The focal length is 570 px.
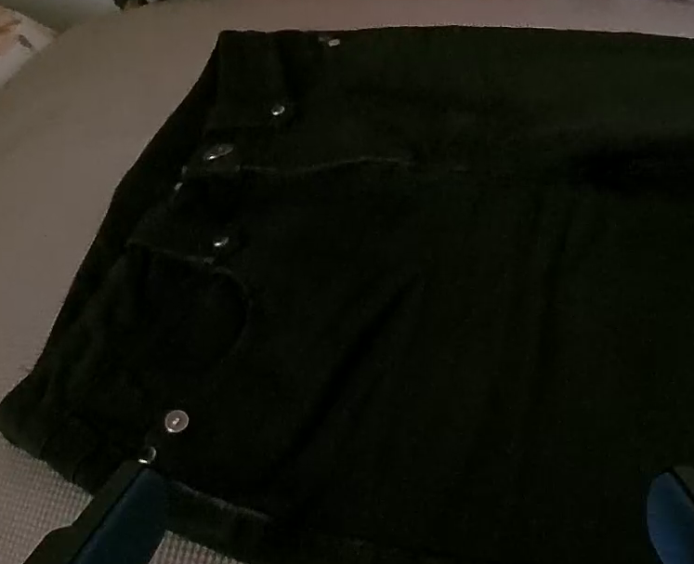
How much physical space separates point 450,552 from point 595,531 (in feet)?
0.17

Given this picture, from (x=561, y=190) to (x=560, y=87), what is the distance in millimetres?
111

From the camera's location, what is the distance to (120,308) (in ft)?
0.83

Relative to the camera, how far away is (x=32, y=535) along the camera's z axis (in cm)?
19.9

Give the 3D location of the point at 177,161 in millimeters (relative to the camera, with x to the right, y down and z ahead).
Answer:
(-103, -73, 330)

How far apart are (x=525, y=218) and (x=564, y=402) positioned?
0.314 feet

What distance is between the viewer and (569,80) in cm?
34.3

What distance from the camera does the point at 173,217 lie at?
0.29m

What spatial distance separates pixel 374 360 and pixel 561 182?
13.5cm

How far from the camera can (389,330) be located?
0.764ft

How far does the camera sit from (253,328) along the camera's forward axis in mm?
240

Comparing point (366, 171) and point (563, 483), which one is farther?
point (366, 171)

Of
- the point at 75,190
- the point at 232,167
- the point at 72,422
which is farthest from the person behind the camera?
the point at 75,190

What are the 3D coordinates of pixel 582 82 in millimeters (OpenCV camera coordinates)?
(153, -134, 339)

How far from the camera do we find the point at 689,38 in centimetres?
38.1

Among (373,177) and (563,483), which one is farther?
(373,177)

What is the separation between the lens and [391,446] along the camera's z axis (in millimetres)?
200

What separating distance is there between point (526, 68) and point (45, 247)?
334mm

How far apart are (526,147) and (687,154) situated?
0.304 feet

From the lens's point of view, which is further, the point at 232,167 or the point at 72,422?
the point at 232,167

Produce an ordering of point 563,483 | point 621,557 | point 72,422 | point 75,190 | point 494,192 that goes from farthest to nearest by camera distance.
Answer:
1. point 75,190
2. point 494,192
3. point 72,422
4. point 563,483
5. point 621,557

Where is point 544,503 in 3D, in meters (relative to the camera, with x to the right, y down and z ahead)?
(0.067, 0.076, 0.178)

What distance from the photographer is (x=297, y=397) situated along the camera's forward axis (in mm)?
217
